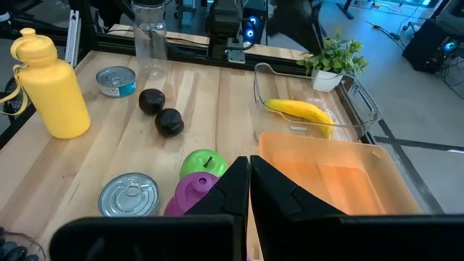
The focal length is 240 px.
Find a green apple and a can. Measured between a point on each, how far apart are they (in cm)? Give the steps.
Green apple: at (204, 160), depth ~ 37.3 cm
Can: at (129, 198), depth ~ 35.4 cm
Difference in the image plane ~ 12.3 cm
Depth difference = 37.3 - 35.4 = 1.9 cm
Total distance = sqrt(difference in the image plane**2 + depth difference**2) = sqrt(12.3**2 + 1.9**2) = 12.4 cm
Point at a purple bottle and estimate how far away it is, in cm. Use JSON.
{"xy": [193, 187], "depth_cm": 19.8}
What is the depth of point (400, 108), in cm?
228.1
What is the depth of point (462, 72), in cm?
279.0
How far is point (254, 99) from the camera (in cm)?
61.9
